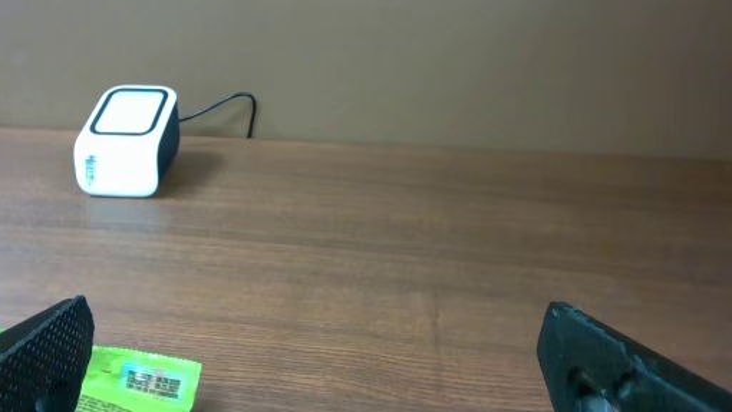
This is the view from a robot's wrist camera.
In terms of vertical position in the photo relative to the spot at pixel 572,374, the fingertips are further up.
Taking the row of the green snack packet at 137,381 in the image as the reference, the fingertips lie above it.
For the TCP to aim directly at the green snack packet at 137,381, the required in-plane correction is 10.4 cm left and 16.0 cm down.
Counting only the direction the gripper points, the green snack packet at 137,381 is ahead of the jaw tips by 11.5 cm.
